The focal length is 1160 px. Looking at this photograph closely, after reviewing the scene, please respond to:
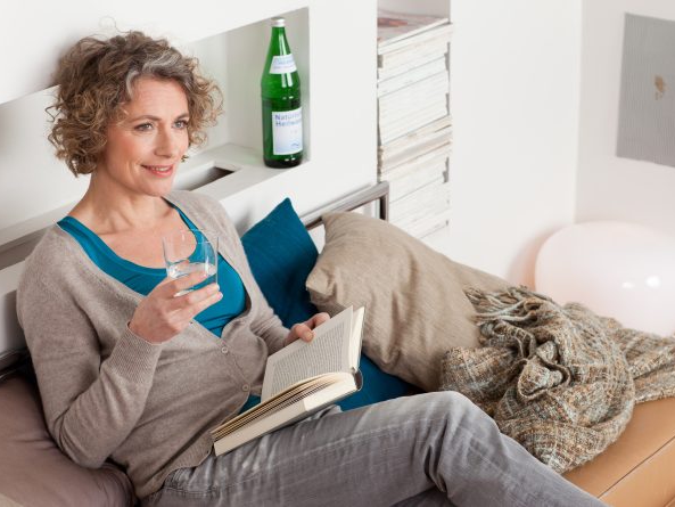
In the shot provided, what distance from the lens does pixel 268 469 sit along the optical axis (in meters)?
2.01

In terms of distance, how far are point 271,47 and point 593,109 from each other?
5.01 ft

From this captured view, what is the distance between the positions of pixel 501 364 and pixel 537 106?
1.45 meters

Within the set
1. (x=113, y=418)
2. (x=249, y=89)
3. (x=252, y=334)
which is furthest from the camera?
(x=249, y=89)

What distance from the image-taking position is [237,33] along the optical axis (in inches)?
110

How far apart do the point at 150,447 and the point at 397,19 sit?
1.61 metres

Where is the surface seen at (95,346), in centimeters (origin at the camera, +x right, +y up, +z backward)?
(-42, -16, -202)

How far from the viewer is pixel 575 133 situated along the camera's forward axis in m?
3.88

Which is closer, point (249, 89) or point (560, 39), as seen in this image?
point (249, 89)

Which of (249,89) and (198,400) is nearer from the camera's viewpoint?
(198,400)

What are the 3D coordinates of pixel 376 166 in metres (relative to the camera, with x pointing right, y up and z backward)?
(0.10, 0.23, -3.05)

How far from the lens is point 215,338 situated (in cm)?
217

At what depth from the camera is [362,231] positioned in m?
2.59

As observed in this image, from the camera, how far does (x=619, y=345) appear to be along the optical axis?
2.72m

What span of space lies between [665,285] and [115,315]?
1.98 m

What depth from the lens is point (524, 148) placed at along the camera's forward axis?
3692mm

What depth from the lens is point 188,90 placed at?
217 centimetres

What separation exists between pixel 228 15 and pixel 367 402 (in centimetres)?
86

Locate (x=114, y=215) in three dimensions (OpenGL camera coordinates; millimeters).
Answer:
(-412, 69, -2139)

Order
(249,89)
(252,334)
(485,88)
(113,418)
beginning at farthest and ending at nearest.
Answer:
1. (485,88)
2. (249,89)
3. (252,334)
4. (113,418)

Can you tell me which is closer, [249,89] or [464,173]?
[249,89]

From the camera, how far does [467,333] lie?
2.52 metres

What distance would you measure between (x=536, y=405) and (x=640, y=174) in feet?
5.39
